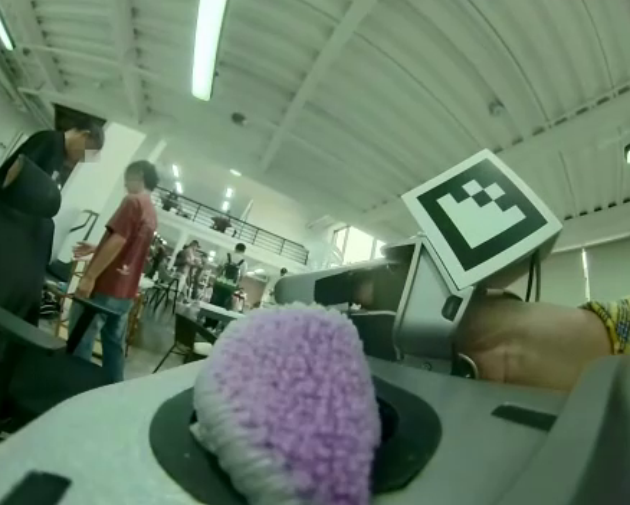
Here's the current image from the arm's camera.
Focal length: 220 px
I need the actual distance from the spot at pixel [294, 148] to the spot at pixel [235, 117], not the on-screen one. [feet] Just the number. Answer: 3.3
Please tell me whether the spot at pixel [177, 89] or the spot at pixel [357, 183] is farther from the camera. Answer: spot at pixel [357, 183]
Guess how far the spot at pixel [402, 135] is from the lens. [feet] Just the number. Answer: 7.0
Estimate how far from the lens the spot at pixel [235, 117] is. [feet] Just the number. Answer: 6.1
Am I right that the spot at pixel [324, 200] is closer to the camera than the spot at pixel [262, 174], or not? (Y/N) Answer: N
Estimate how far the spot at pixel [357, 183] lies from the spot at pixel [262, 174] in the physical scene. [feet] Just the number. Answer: 4.7
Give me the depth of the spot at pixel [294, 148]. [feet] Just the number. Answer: 8.8
